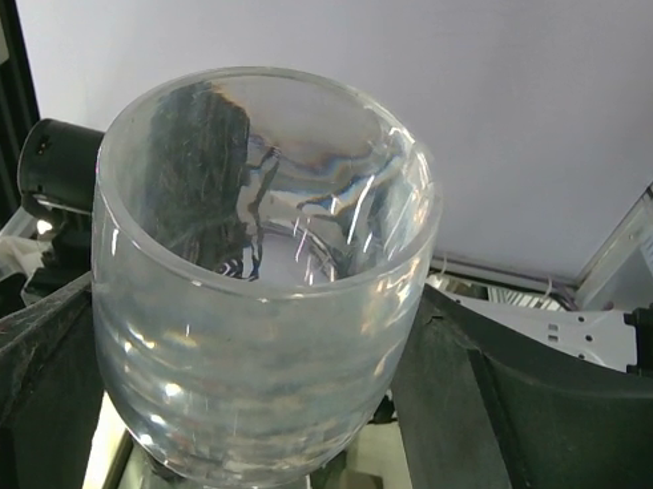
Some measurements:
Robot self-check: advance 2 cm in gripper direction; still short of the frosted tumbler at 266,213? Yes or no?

No.

